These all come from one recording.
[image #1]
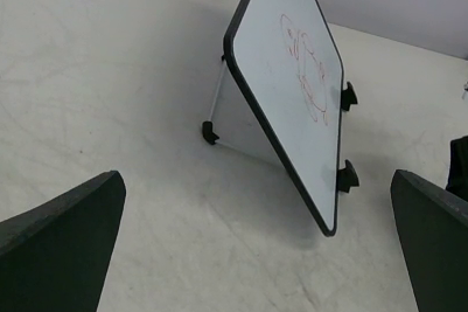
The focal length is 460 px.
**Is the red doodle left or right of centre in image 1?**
right

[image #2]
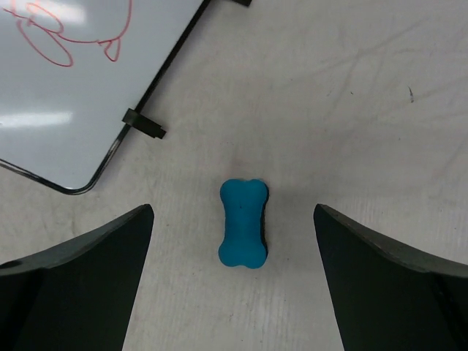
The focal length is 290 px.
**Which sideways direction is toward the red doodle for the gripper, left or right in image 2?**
left

